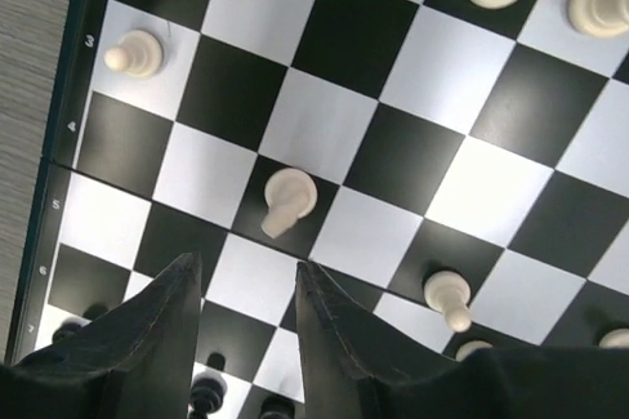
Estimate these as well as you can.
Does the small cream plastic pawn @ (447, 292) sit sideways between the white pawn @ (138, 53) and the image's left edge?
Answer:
no
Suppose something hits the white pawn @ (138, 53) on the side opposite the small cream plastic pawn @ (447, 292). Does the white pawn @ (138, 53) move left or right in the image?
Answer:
right
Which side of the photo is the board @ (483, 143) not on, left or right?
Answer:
left
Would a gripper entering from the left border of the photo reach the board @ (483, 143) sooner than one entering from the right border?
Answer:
no
